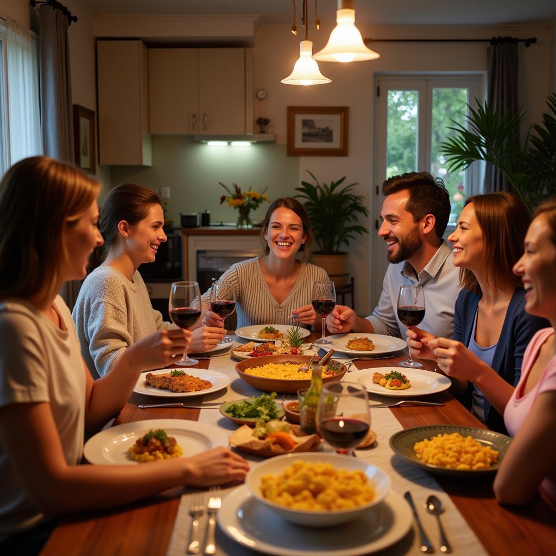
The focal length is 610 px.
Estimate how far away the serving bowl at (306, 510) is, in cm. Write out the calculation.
Opposite edges: (247, 487), (390, 487)
Real span ≈ 24.0 cm
Span in pixels = 390 - 247 = 143 px
Depth = focal length · real span / span in pixels = 610 · 24.0 / 143 = 102.4 cm
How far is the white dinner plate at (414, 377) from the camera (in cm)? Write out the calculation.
Opposite edges: (344, 380), (450, 380)
Real span ≈ 31.3 cm
Span in pixels = 450 - 344 = 106 px
Depth = focal length · real span / span in pixels = 610 · 31.3 / 106 = 180.1 cm
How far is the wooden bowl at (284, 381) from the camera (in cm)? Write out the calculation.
Opposite edges: (236, 372), (346, 372)
Real span ≈ 30.4 cm
Span in pixels = 346 - 236 = 110 px
Depth = focal length · real span / span in pixels = 610 · 30.4 / 110 = 168.6 cm
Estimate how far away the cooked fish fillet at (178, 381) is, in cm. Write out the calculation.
Opposite edges: (145, 382), (211, 383)
Real span ≈ 18.8 cm
Span in pixels = √((211 - 145)² + (383 - 382)²) = 66 px
Depth = focal length · real span / span in pixels = 610 · 18.8 / 66 = 173.8 cm
